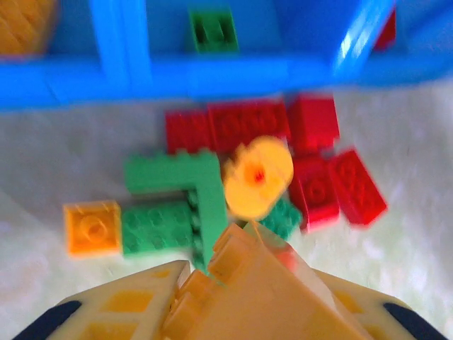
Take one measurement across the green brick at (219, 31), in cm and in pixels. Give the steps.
True size ≈ 3.2 cm
Endpoints: (191, 32), (235, 31)
Size in pixels = √((235 - 191)² + (32 - 31)²) = 44 px
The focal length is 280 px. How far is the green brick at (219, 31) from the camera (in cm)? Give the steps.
Distance from the camera = focal length × true size / size in pixels = 280 × 3.2 / 44 = 20.4 cm
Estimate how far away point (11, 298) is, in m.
0.181
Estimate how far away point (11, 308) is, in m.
0.180
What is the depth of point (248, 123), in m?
0.222
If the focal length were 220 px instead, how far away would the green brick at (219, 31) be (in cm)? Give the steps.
Distance from the camera = focal length × true size / size in pixels = 220 × 3.2 / 44 = 16.0 cm
